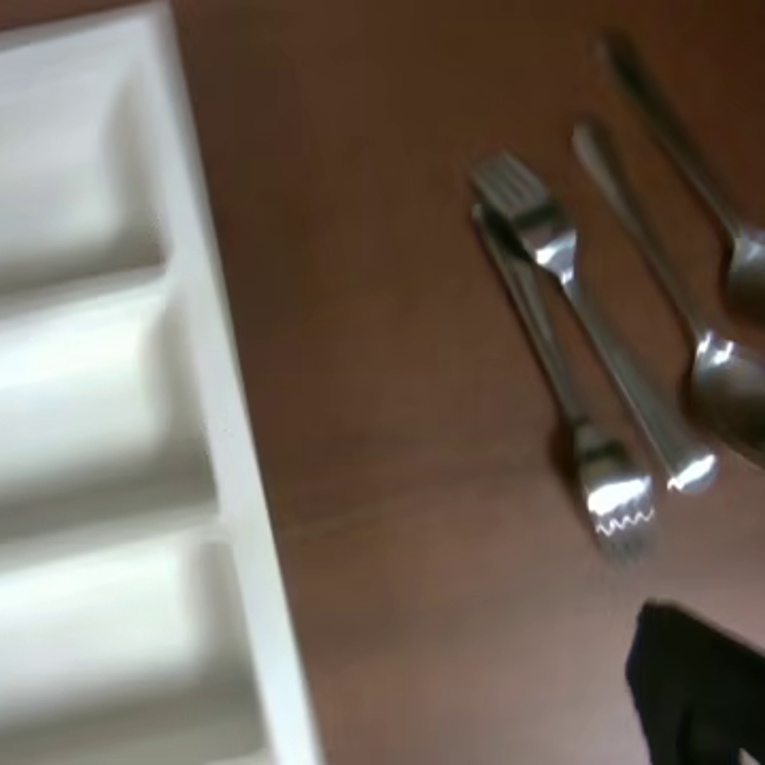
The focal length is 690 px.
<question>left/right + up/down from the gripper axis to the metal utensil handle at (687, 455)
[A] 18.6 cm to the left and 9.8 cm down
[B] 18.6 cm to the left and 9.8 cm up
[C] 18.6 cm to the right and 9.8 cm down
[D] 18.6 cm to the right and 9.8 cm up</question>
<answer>[C] 18.6 cm to the right and 9.8 cm down</answer>
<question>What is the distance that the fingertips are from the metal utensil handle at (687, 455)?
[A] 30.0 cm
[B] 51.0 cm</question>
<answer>[A] 30.0 cm</answer>
